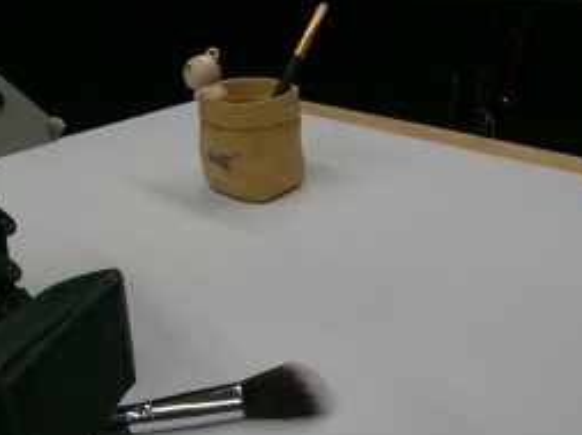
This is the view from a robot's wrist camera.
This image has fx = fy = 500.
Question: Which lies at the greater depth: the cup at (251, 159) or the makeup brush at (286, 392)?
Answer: the cup

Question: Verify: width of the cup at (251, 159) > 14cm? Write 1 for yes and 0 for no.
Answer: 0

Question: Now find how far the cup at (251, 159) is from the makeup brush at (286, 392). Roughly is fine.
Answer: 21cm

